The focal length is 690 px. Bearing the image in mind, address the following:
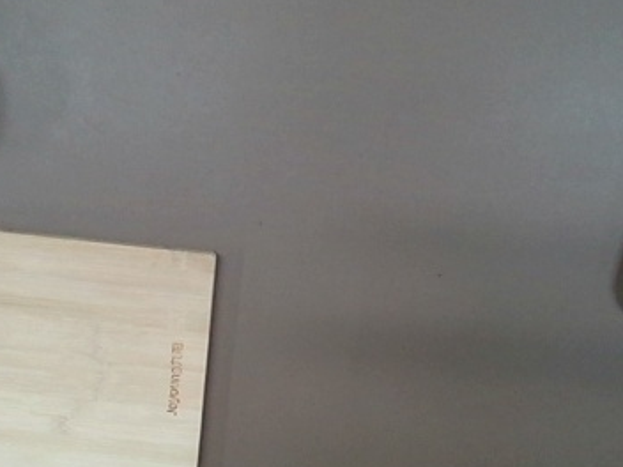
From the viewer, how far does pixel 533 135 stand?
61.7 cm

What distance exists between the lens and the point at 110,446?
62.1 centimetres

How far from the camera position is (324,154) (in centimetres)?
60.8

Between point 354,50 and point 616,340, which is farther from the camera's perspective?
point 616,340

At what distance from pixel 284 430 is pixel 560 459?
0.868ft

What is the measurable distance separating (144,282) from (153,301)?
0.02 m

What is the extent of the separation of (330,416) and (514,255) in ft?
0.73

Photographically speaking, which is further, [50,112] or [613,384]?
[613,384]

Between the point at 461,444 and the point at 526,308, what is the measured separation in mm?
143

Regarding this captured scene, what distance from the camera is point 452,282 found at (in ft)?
2.07

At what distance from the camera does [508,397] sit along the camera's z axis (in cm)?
64.7

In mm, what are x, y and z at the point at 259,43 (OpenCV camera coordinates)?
(-45, -162, 592)

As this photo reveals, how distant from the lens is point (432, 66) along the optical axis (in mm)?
604

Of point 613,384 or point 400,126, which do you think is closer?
point 400,126

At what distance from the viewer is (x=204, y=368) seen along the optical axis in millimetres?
615

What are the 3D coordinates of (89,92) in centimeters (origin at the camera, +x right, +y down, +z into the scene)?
(-19.3, -12.2, 58.9)

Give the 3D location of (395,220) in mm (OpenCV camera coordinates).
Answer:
(74, -11, 619)

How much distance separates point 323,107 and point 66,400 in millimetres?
353

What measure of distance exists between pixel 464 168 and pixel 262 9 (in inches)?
8.73

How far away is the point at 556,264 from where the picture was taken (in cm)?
63.3

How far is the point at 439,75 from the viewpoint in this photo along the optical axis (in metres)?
0.60
